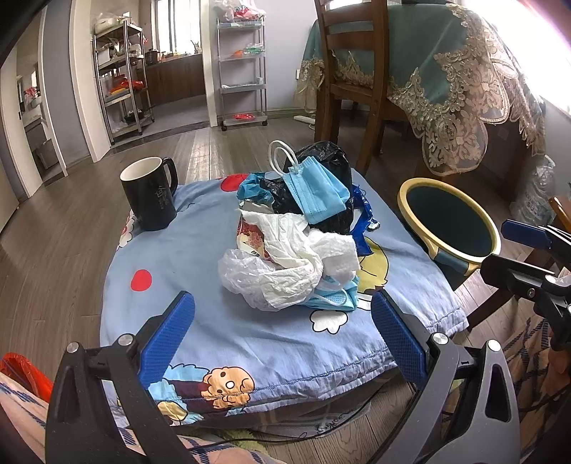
Give an estimate of the distance between the black mug located at column 150, row 193 and the point at column 138, row 106. In m, please.
=> ~2.574 meters
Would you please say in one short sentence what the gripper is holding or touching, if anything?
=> The gripper doesn't appear to be holding anything.
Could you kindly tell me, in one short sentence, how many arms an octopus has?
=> An octopus has eight arms.
At what distance from the camera does the blue face mask located at column 318, row 193 appear (m)?
=> ~0.232 meters
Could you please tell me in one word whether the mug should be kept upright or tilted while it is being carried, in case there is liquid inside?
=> Upright
Could you estimate how much farther the point at column 182, row 114 is from the camera than the spot located at column 200, row 321 (m)?
=> ~1.783 meters
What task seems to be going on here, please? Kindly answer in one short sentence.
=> It looks like a pile of crumpled bags and other litter is being sorted or cleared up.
